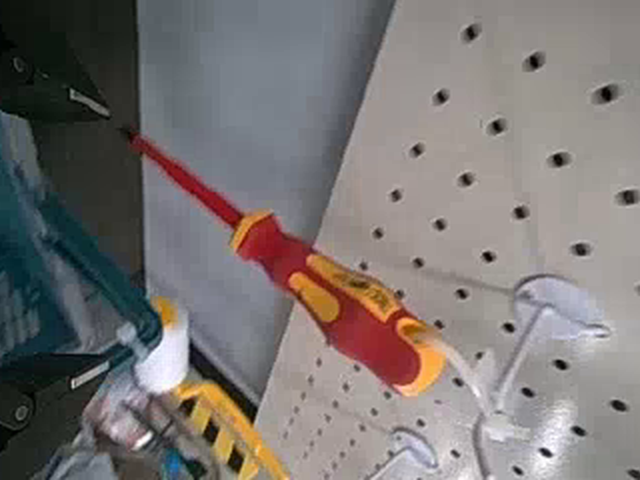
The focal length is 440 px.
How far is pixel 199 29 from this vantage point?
331mm

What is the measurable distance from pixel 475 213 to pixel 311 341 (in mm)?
185

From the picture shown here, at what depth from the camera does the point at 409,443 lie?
32.0 cm

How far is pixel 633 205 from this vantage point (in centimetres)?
17.4

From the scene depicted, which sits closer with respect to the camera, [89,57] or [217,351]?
[89,57]

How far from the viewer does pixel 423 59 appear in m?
0.20

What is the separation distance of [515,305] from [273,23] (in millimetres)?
227

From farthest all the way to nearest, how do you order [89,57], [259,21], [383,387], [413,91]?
[89,57]
[383,387]
[259,21]
[413,91]

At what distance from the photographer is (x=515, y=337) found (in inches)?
9.13

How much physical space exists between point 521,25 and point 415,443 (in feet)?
0.90

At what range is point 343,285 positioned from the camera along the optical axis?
168 mm

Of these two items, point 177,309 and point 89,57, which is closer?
point 177,309

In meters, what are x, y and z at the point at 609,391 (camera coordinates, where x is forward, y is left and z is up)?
(0.211, -0.138, -0.073)

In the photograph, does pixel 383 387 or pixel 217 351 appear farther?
pixel 217 351

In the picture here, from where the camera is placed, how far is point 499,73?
18.6 centimetres

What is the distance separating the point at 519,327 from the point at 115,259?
1.626 feet

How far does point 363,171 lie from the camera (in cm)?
25.1

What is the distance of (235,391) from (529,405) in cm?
39.2

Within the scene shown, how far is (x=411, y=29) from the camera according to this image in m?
0.20

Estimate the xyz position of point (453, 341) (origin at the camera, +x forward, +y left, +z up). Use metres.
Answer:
(0.259, -0.078, -0.060)

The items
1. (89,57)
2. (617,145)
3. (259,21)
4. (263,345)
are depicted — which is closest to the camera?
(617,145)

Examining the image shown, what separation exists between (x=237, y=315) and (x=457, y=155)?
1.099 feet

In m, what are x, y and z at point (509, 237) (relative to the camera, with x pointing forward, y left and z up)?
(0.212, -0.090, 0.001)
